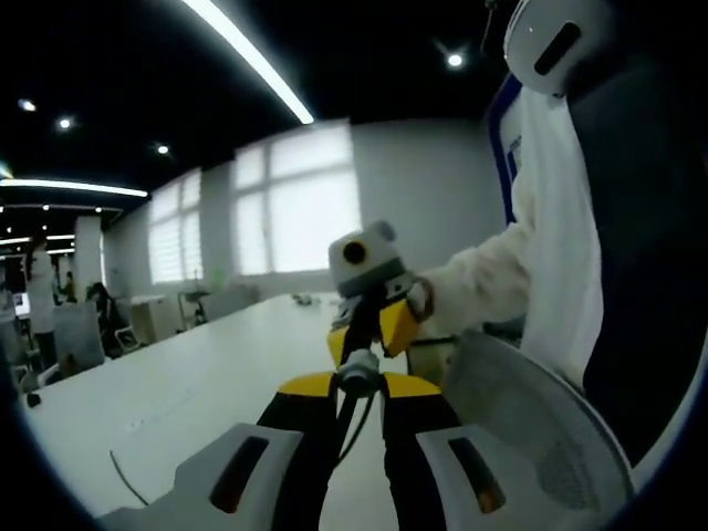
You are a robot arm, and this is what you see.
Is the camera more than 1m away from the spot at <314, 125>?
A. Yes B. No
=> A. Yes
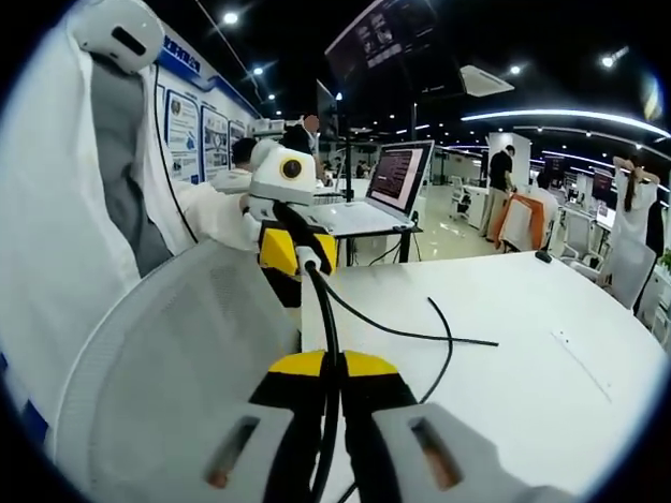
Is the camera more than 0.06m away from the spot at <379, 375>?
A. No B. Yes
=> B. Yes
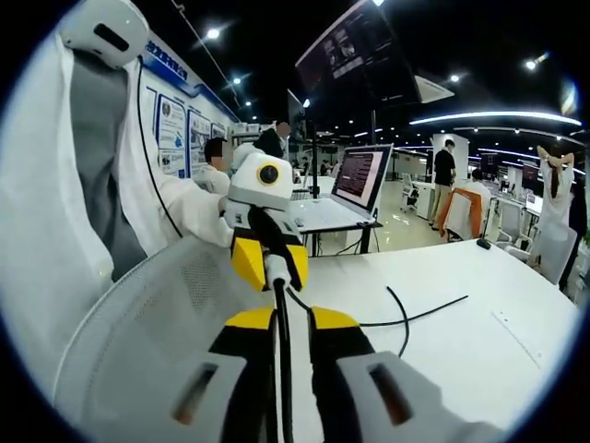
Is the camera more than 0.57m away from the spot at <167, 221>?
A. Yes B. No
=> B. No
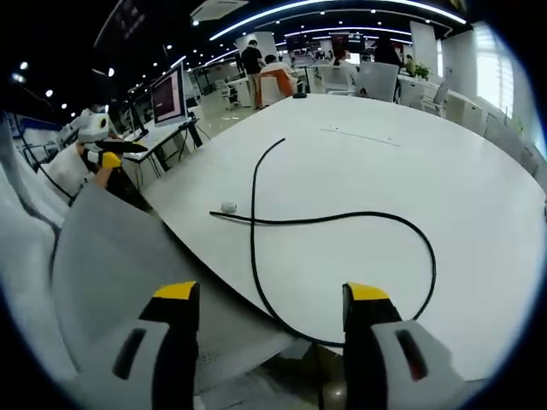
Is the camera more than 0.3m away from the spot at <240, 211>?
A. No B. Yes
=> B. Yes
